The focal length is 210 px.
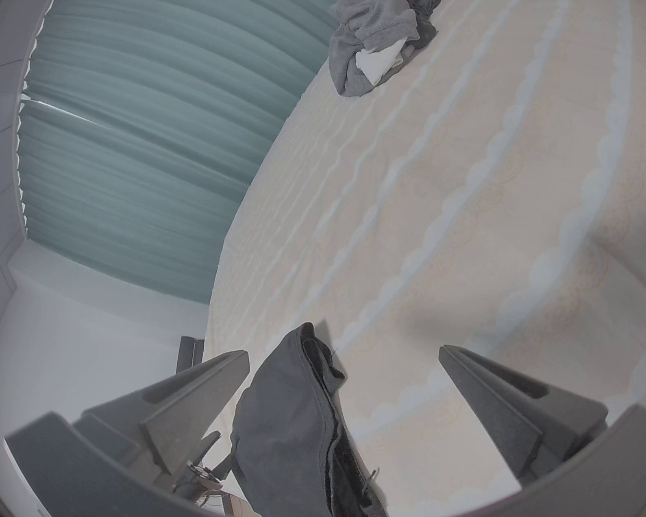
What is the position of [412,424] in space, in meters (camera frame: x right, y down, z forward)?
(0.057, 0.111, 0.111)

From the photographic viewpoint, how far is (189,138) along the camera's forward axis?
124.3 centimetres

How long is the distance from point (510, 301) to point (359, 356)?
0.401ft

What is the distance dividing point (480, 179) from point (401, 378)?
0.495ft

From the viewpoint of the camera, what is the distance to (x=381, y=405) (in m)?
0.14

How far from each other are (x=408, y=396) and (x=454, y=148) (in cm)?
19.3

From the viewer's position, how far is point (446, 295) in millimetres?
123

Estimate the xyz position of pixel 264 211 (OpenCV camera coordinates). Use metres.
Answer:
(-0.183, -0.144, 0.633)

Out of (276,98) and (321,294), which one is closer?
(321,294)

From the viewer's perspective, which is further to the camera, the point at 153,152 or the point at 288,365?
the point at 153,152

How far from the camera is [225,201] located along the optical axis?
5.389 ft

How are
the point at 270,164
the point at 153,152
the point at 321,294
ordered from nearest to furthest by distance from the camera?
the point at 321,294
the point at 270,164
the point at 153,152

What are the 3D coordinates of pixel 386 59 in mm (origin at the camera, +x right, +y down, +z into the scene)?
(90, -298, 229)

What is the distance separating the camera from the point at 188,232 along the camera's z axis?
1.75 metres

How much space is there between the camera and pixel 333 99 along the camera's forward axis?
1.479ft

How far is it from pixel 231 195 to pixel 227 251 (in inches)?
28.99

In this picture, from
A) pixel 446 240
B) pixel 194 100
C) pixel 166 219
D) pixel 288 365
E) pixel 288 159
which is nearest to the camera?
pixel 446 240

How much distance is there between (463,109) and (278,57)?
1.51m

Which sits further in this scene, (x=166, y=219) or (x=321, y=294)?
(x=166, y=219)

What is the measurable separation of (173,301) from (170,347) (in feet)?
1.84

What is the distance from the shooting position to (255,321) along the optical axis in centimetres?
40.3

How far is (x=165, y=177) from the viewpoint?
4.508ft

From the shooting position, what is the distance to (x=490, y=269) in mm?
103
